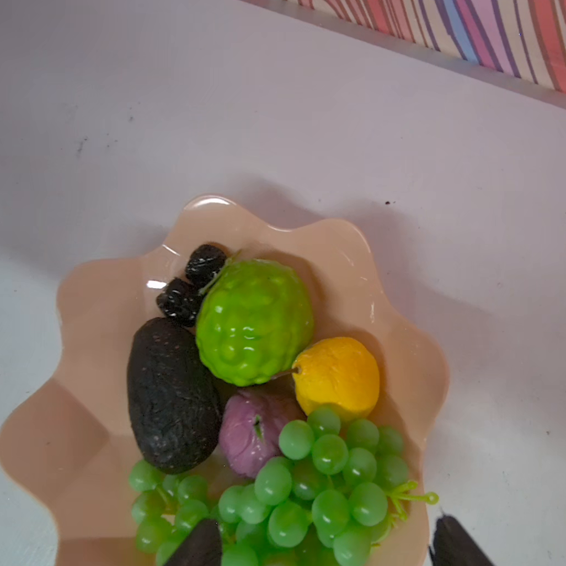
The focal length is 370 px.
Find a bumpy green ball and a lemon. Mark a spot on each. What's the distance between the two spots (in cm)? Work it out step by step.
Bumpy green ball: at (257, 319), depth ≈ 20.5 cm
Lemon: at (338, 374), depth ≈ 20.8 cm
Difference in the image plane ≈ 5.3 cm
Depth difference = 20.8 − 20.5 = 0.3 cm
Total distance = √(difference in the image plane² + depth difference²) = √(5.3² + 0.3²) = 5.3 cm
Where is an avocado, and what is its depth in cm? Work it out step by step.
Pixel: (172, 395)
Opposite edges: (151, 319), (190, 468)
Span in the image = √((190 − 151)² + (468 − 319)²) = 154 px
Physical span ≈ 8.9 cm
Distance from the camera = focal length × physical span ÷ span in the image = 370 × 8.9 ÷ 154 = 21.4 cm
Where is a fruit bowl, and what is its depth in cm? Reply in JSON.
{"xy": [66, 439], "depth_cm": 22.6}
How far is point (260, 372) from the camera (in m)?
0.214
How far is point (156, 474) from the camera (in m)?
0.232
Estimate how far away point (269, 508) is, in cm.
18.9
